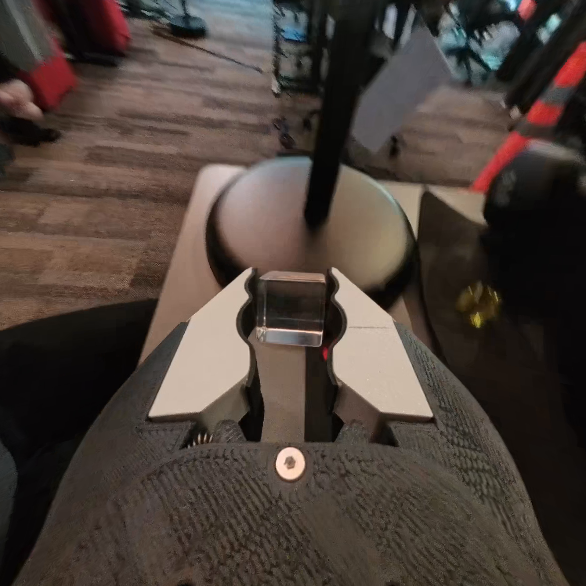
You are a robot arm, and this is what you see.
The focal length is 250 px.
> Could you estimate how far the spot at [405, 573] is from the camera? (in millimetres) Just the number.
38
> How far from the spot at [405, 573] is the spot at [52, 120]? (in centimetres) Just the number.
235.7
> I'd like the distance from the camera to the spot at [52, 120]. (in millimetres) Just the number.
1503
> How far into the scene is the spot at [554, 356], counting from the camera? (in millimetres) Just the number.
239
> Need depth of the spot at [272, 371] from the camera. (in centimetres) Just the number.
21.8
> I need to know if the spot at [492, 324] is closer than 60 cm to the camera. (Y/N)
Y.
